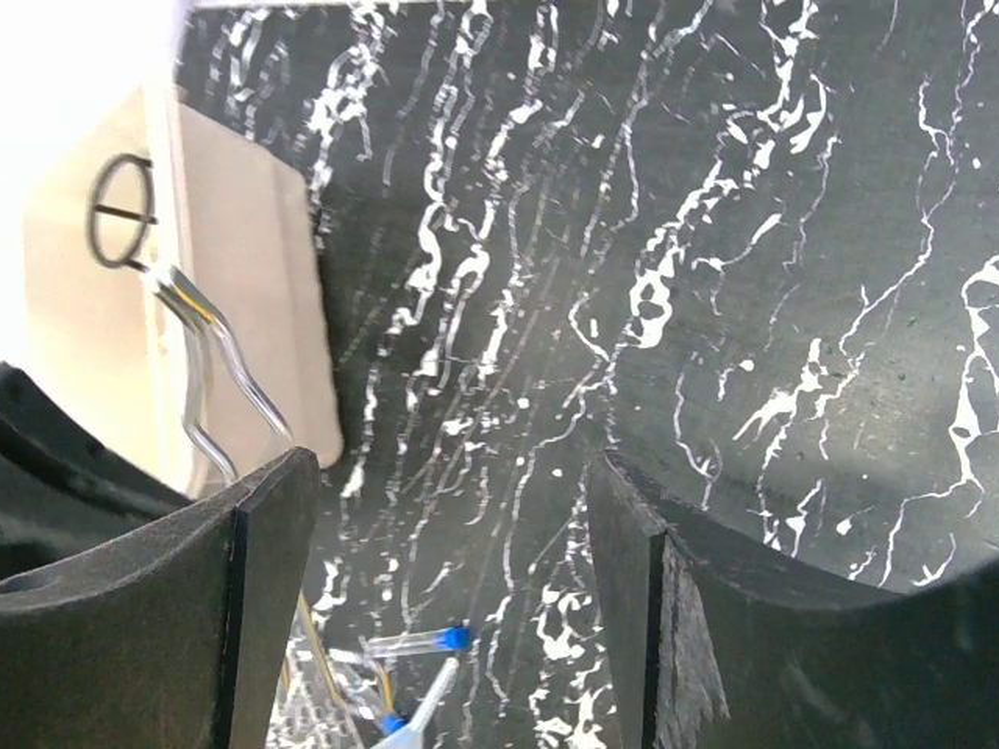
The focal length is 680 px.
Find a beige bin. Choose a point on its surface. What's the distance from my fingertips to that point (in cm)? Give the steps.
Where the fingertips would meet: at (447, 461), depth ≈ 14.9 cm
Beige bin: at (231, 233), depth ≈ 45.2 cm
Forward = object depth - fingertip depth = 45.2 - 14.9 = 30.3 cm
Right of the fingertips ≈ -16.1 cm
Down from the fingertips ≈ -11.7 cm
Total distance = √(forward² + right² + down²) = √(30.3² + (-16.1)² + (-11.7)²) = 36.3 cm
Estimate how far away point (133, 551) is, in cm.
8.7
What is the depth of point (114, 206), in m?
0.519
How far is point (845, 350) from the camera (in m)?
0.326
